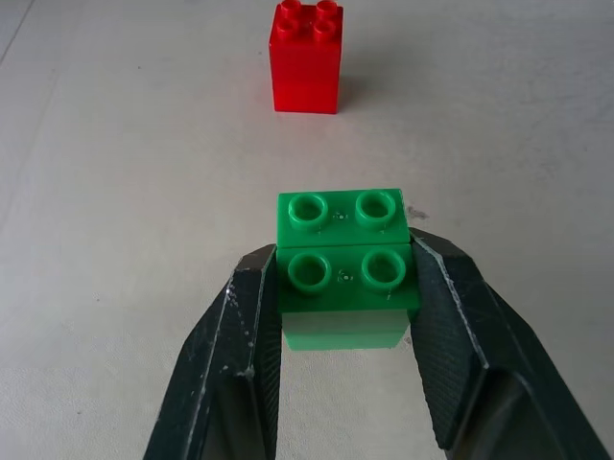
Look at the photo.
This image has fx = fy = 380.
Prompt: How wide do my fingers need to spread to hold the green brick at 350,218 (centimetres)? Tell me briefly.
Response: Probably around 1.4 centimetres.

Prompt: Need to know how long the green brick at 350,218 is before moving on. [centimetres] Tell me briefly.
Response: I make the green brick at 350,218 about 3.2 centimetres.

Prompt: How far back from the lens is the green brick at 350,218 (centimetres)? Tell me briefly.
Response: About 9.5 centimetres.

